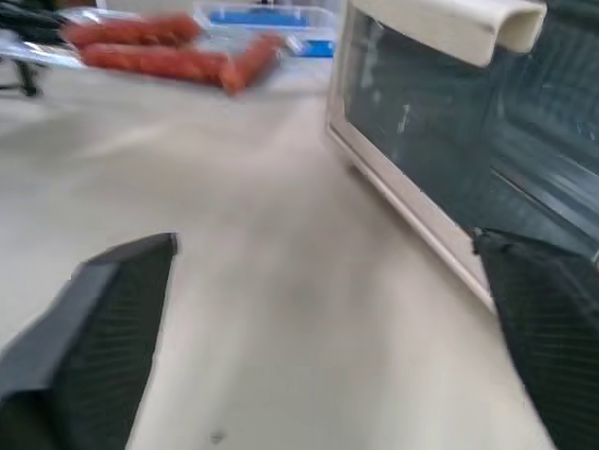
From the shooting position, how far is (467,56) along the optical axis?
0.687ft

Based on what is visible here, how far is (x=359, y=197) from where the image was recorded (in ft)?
1.236

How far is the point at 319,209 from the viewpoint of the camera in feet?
1.177

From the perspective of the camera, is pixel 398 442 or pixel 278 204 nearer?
pixel 398 442

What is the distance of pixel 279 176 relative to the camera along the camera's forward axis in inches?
15.72

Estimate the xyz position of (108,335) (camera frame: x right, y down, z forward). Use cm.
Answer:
(-3.0, 1.7, 6.8)

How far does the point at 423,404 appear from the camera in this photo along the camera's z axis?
0.217 meters

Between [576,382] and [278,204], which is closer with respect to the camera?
[576,382]

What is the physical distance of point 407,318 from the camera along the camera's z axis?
26.4 centimetres

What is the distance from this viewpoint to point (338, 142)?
40.0cm

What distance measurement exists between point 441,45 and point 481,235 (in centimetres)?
16.2

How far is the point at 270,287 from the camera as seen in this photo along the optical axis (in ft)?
0.917

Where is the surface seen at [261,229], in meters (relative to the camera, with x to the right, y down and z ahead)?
(-0.029, 0.004, 0.331)

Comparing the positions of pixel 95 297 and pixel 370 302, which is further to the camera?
pixel 370 302

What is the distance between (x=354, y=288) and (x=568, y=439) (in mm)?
215

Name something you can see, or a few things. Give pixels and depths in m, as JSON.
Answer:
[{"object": "cream bar handle", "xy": [446, 8], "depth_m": 0.210}]

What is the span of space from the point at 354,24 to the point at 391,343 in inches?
9.73

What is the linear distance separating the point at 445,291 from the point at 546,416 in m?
0.217
